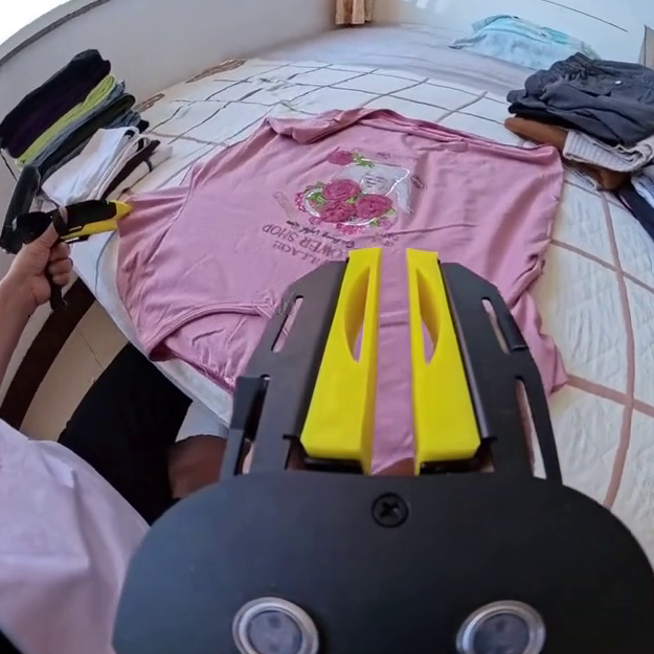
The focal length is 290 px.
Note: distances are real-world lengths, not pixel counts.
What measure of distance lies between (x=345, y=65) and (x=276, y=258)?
964mm

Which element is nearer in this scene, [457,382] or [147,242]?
[457,382]

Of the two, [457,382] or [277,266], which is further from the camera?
[277,266]

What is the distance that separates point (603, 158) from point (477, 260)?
378 millimetres

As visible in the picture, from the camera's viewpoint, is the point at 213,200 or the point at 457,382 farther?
the point at 213,200

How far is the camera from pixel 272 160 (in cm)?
46.1

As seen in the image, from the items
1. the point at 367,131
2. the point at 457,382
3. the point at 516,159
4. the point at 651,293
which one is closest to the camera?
the point at 457,382

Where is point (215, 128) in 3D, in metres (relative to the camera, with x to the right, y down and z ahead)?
(-0.298, -0.460, 0.598)

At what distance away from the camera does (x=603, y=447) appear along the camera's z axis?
7.33 inches

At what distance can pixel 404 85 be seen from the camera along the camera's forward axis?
0.643 meters

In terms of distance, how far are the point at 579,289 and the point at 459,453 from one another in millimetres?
350

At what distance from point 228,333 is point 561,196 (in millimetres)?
544

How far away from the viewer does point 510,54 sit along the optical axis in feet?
2.863

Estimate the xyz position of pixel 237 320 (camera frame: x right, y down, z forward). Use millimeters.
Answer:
(-98, -5, 320)

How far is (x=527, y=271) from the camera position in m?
0.255

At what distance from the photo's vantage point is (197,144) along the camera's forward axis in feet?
1.849

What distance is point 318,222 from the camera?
366 mm

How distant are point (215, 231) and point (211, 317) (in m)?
0.134

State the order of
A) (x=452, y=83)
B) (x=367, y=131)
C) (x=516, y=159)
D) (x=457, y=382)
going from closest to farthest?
1. (x=457, y=382)
2. (x=516, y=159)
3. (x=367, y=131)
4. (x=452, y=83)

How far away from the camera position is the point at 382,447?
24.5 cm

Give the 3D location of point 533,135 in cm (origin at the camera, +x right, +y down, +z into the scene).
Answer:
(41.4, -40.0, 42.3)

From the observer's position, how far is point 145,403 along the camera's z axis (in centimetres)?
48.1

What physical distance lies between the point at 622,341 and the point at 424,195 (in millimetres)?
328
